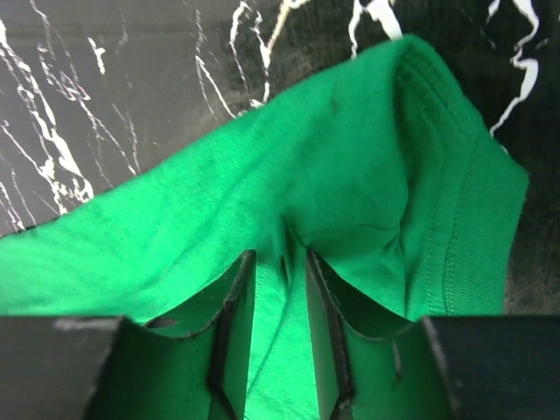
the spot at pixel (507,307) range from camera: 12.5 cm
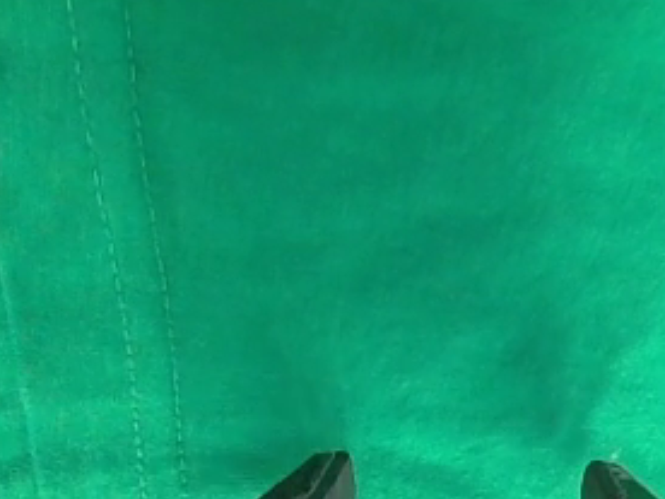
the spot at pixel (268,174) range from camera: 12.9 cm
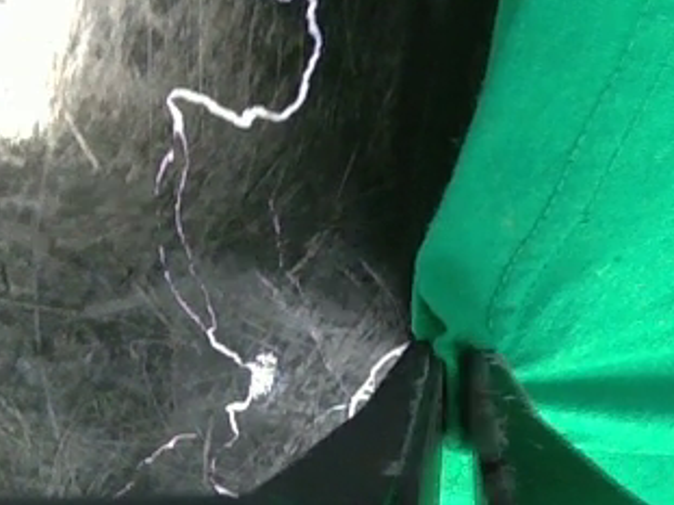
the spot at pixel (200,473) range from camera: 17.0 cm
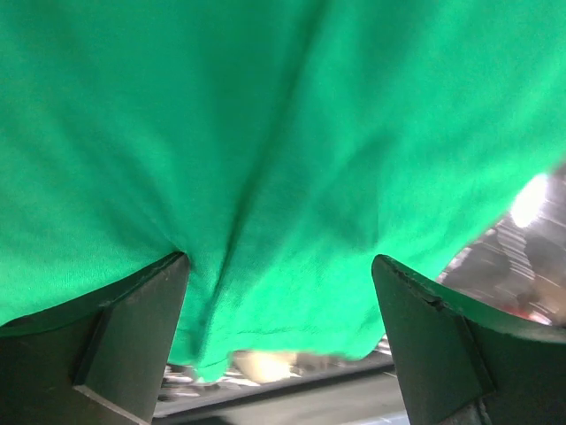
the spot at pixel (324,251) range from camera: 15.6 cm
